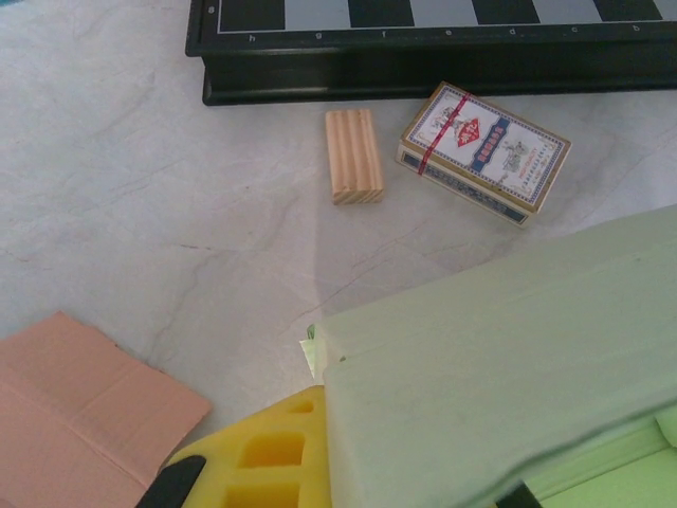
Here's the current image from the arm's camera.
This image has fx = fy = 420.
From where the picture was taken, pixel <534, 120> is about 0.28 metres away.
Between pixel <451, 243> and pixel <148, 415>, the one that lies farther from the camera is pixel <451, 243>.
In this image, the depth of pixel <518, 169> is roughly 0.24 metres.
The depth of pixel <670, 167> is 0.26 metres.
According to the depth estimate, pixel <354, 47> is 0.25 metres from the camera.
